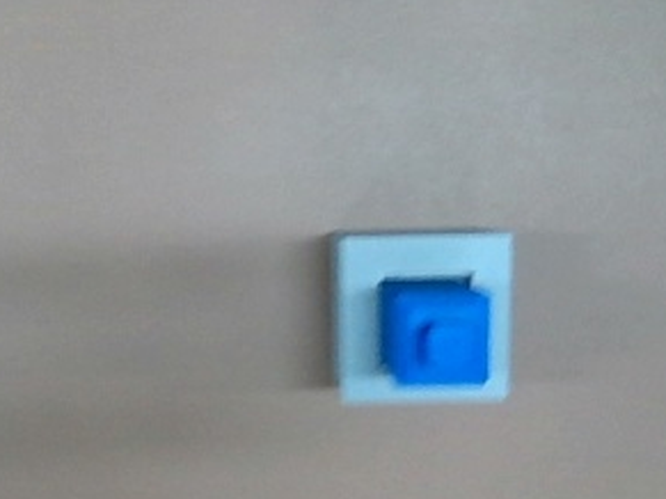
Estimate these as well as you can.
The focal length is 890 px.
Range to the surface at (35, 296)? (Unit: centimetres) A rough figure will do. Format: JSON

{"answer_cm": 54}

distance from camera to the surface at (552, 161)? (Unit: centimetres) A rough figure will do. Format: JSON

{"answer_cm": 55}

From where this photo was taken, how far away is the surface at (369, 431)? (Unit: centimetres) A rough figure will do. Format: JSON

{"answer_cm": 56}

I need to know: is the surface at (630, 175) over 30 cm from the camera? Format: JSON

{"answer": true}

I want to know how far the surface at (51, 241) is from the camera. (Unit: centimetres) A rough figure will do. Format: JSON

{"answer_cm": 54}

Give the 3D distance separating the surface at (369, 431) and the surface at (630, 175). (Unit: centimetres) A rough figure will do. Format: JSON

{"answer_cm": 22}

